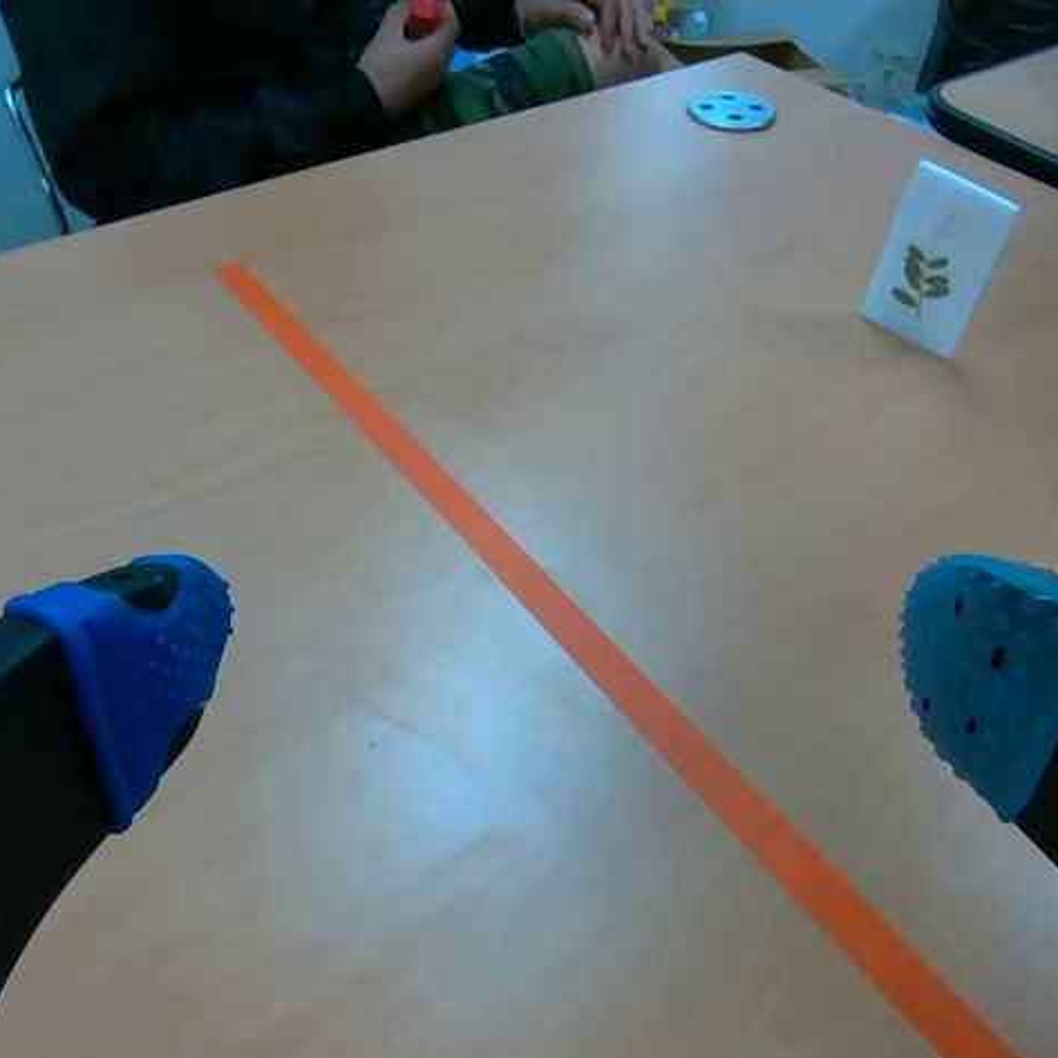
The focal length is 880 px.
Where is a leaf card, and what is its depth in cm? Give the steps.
Pixel: (938, 256)
Edge pixels: (899, 336), (972, 180)
Size in the image = √((972 - 899)² + (336 - 180)²) = 172 px
Real size ≈ 9.3 cm
Distance from the camera = focal length · real size / size in the image = 880 · 9.3 / 172 = 47.6 cm
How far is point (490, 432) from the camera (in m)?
0.450
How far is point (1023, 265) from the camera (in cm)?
58.2
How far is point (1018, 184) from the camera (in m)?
0.658
